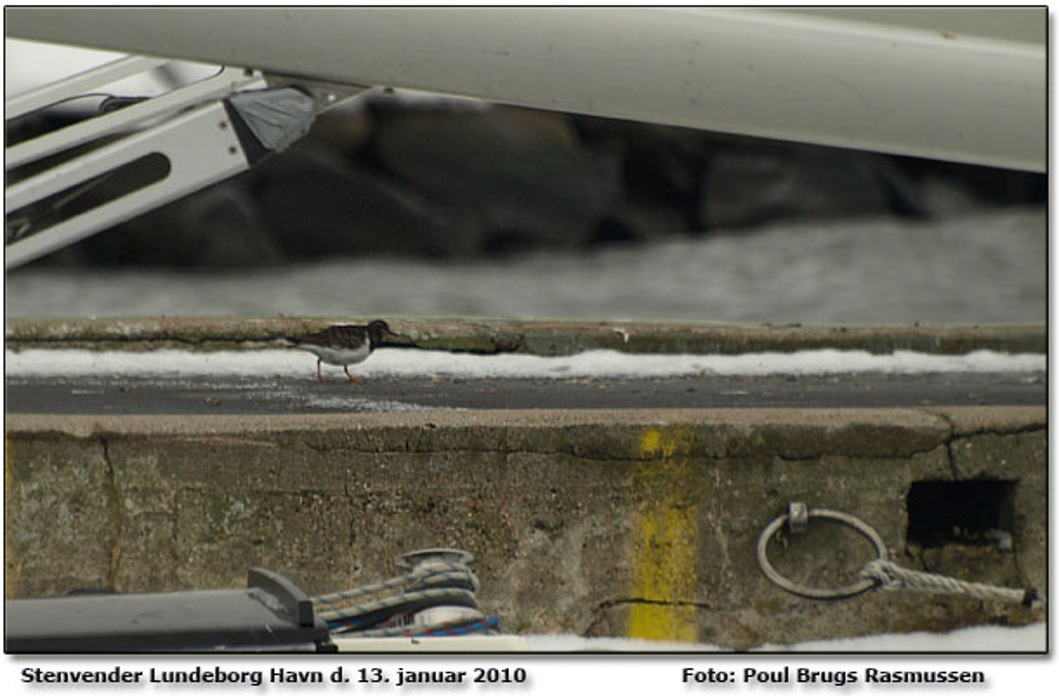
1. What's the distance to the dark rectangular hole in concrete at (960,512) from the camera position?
316 cm
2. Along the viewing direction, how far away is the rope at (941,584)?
281 cm
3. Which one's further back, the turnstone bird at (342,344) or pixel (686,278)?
Pixel (686,278)
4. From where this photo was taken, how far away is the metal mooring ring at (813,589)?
303 cm
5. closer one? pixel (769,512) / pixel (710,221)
Pixel (769,512)
